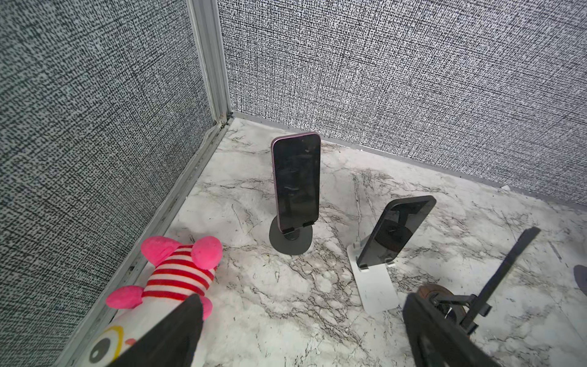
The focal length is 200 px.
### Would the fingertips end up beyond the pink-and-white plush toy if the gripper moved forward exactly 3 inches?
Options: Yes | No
No

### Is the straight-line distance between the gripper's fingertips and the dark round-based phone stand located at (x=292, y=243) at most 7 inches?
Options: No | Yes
No

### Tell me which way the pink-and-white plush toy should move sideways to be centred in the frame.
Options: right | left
right

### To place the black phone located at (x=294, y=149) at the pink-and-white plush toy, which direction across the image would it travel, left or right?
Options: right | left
left

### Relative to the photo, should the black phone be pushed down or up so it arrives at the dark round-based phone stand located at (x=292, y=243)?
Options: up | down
down

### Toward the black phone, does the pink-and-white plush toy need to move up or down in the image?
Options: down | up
up

